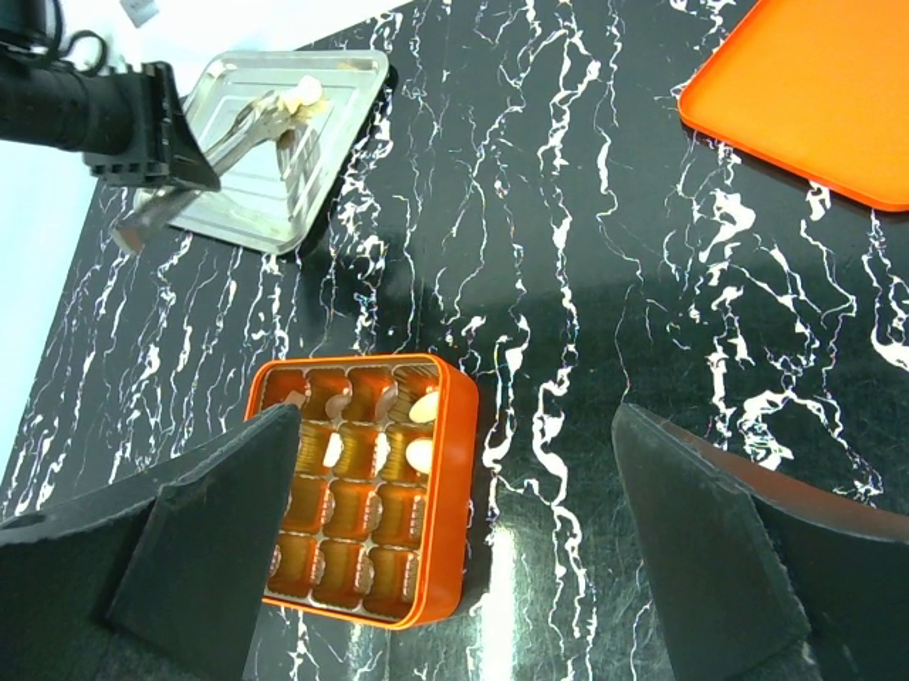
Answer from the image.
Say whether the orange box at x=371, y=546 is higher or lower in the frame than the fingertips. lower
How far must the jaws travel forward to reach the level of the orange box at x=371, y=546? 66 mm
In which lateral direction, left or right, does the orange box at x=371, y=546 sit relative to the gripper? left
